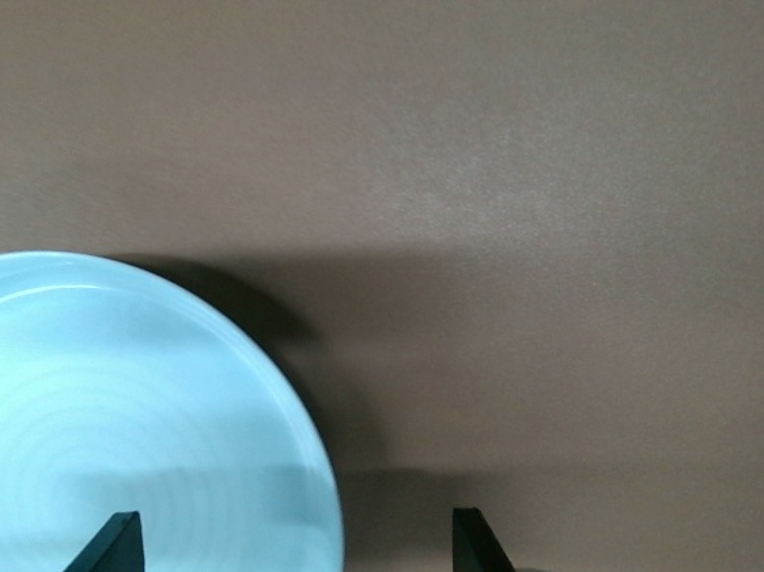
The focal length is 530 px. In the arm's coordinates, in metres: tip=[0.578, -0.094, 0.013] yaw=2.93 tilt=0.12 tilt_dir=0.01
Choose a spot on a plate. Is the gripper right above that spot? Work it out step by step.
Plate: pixel (98, 449)
Going straight down, the gripper lands at: (305, 496)
Gap right in the image ~ -0.075 m
Gap up in the image ~ 0.015 m
Image right, in the arm's axes = (cos(yaw), sin(yaw)) = (cos(2.93), sin(2.93)) = (-0.978, 0.210)
Image up, in the arm's axes = (-sin(yaw), cos(yaw)) = (-0.210, -0.978)
Move = gap right * image right + gap up * image up = -0.075 * (-0.978, 0.210) + 0.015 * (-0.210, -0.978) = (0.070, -0.030) m
New position = tip + move = (0.578, -0.094) + (0.070, -0.030) = (0.648, -0.124) m
Length of the move = sqrt(0.070**2 + (-0.030)**2) = 0.076 m
Lined up (within 0.02 m)? 0.076 >= 0.02, so no
